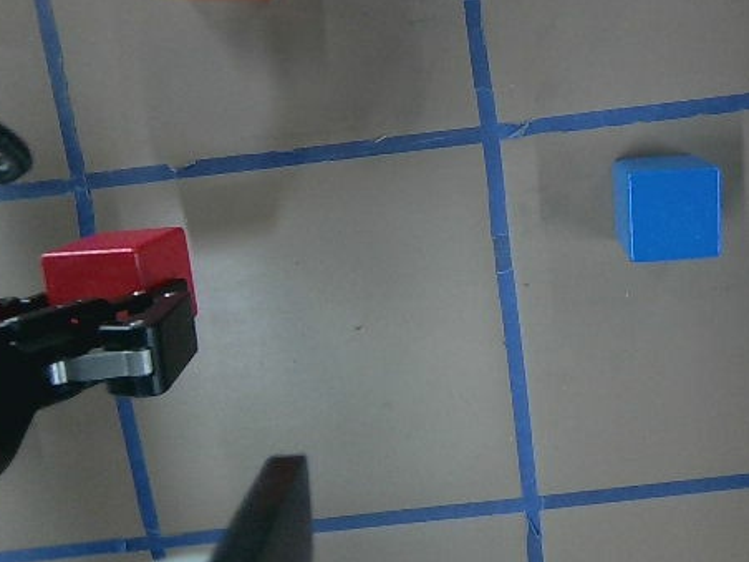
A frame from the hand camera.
Prompt: After a pan to centre the blue block seen at x=668, y=198 that stops halfway, on which side of centre does the blue block seen at x=668, y=198 remain, left or right?
Response: right

Prompt: If you kept only the pixel columns with index above width / 2, would the red block seen at x=108, y=264 still be visible?
Response: no

Prompt: Which half of the picture (right or left) would you mask so that the red block seen at x=108, y=264 stays visible?
Response: right

Prompt: If I draw an arrow from the gripper to the blue block seen at x=668, y=198, does it point right or left?
Response: right

